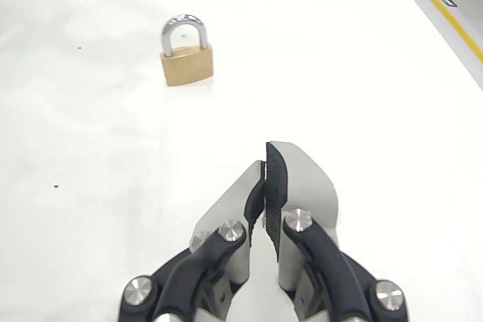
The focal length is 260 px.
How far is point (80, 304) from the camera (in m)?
0.150
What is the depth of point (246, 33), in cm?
29.1
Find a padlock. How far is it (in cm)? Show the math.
Location: (190, 64)
Edge pixels: (161, 54), (209, 44)
Apparent span = √((209 − 161)² + (54 − 44)²) = 49 px
Physical span ≈ 4.2 cm
Distance from the camera = focal length × physical span ÷ apparent span = 260 × 4.2 ÷ 49 = 22.3 cm
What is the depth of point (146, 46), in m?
0.267
